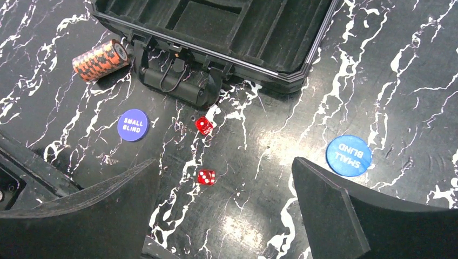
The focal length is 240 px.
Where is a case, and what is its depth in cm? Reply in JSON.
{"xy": [250, 40], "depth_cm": 31.2}
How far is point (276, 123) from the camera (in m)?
0.299
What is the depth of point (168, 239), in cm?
29.2
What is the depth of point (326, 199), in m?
0.098
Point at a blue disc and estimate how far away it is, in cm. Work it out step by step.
Position in the image: (349, 154)
Edges: (333, 140), (364, 171)
Apparent size = sqrt((364 - 333)^2 + (171 - 140)^2) = 44 px
Actual size: about 4.9 cm
Distance = focal length * actual size / apparent size = 240 * 4.9 / 44 = 26.7 cm
